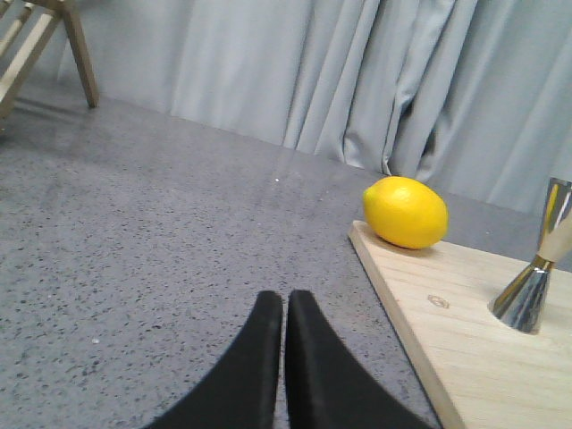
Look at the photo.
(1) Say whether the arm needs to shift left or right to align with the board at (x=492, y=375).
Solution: right
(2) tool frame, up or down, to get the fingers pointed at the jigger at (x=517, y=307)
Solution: down
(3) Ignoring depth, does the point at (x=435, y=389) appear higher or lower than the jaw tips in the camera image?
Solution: lower
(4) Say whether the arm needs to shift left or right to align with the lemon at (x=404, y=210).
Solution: right
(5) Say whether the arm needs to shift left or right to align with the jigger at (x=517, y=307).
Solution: right
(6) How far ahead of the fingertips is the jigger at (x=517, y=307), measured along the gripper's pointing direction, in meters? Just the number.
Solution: 0.194
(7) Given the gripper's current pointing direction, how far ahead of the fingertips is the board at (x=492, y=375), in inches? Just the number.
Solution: 4.7
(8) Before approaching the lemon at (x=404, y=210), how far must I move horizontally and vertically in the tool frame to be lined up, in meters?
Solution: right 0.109, down 0.078
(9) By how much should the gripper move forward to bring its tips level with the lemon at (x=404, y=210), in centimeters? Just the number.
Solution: 26.5
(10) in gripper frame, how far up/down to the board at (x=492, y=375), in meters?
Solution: down 0.128
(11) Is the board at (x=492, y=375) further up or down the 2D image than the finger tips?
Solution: down
